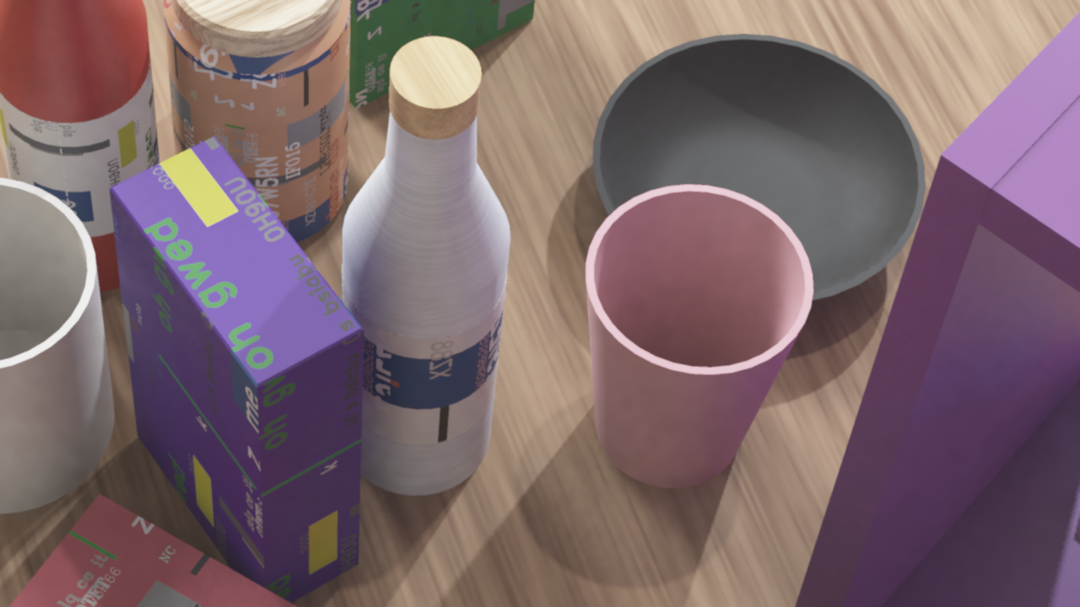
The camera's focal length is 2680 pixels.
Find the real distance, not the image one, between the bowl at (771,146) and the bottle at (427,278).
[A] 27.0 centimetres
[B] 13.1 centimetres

[A] 27.0 centimetres

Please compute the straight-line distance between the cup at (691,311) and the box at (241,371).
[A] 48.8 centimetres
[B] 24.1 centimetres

[B] 24.1 centimetres

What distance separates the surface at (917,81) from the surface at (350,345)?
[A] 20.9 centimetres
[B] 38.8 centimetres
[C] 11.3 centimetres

[B] 38.8 centimetres

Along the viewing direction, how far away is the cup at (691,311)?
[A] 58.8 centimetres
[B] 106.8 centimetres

[B] 106.8 centimetres

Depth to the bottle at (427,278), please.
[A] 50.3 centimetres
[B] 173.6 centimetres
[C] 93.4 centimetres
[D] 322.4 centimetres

[C] 93.4 centimetres

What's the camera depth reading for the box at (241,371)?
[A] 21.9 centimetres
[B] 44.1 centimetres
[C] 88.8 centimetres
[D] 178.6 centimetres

[C] 88.8 centimetres

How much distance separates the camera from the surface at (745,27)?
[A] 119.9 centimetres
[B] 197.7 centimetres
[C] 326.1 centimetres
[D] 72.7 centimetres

[A] 119.9 centimetres

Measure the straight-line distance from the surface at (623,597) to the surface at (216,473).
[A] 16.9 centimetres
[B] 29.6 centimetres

[A] 16.9 centimetres

